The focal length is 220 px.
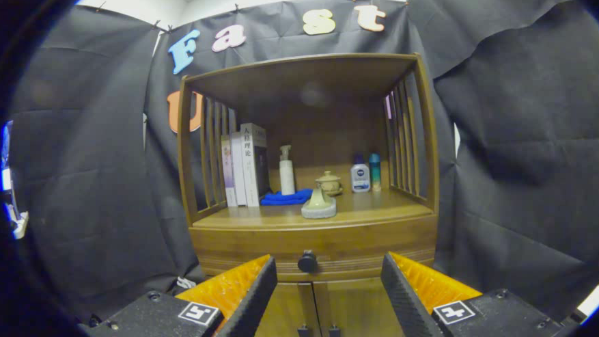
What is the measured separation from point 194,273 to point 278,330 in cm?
110.0

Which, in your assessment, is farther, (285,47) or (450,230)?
(285,47)

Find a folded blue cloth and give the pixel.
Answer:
[287,197]

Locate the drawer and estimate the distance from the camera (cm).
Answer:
(366, 243), 39.9 cm

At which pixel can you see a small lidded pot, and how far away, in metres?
[329, 183], 0.695 metres

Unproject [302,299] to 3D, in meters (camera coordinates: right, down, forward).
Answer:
(-0.006, 0.328, 0.403)

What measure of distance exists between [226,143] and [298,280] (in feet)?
1.586

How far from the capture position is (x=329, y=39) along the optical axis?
3.748 feet

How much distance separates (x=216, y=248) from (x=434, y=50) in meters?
1.400

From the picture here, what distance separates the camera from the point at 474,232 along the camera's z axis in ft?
2.418

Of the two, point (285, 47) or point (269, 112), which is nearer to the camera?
point (269, 112)

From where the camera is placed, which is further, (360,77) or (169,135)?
(169,135)

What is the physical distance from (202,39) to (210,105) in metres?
1.118

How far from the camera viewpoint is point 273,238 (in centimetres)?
42.6

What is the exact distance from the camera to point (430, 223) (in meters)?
0.380

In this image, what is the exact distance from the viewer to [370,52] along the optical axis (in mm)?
1105

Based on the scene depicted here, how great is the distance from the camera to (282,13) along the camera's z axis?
1170 millimetres

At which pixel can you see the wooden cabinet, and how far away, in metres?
(311, 243), 0.415 metres

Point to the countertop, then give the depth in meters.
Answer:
(366, 212), 0.462 meters

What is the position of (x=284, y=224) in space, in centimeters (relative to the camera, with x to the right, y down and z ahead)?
(-3.3, 13.1, 43.9)

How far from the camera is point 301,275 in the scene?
1.357 ft

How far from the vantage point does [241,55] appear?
1.179 metres
